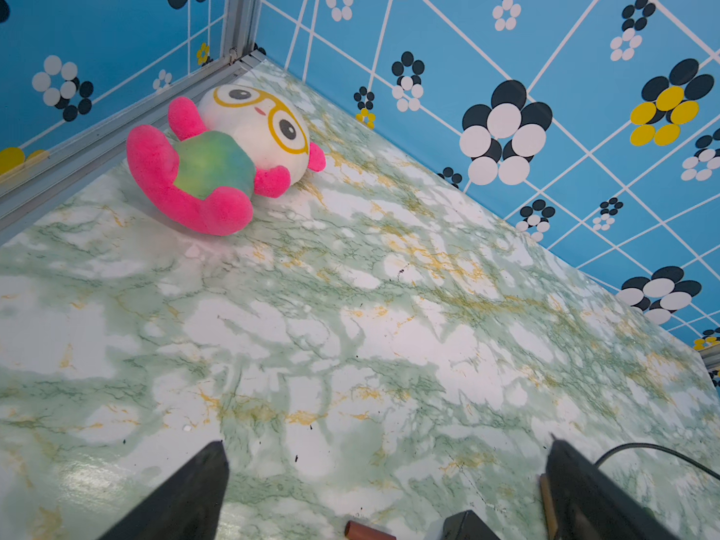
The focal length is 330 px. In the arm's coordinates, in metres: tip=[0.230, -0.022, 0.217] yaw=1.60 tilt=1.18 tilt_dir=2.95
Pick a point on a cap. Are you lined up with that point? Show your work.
Cap: at (369, 535)
Spot straight below the gripper: (246, 510)
Error right in the image ≈ 0.095 m
Error up in the image ≈ -0.014 m
Image right, in the arm's axes = (cos(yaw), sin(yaw)) = (cos(1.60), sin(1.60)) = (-0.029, 1.000)
Image up, in the arm's axes = (-sin(yaw), cos(yaw)) = (-1.000, -0.029)
Move = error right × image right + error up × image up = 0.095 × (-0.029, 1.000) + (-0.014) × (-1.000, -0.029) = (0.011, 0.095) m
Goal = tip + move = (0.230, -0.022) + (0.011, 0.095) = (0.241, 0.073) m
Length of the move = √(0.011² + 0.095²) = 0.096 m
Lined up (within 0.02 m)? 0.096 ≥ 0.02, so no
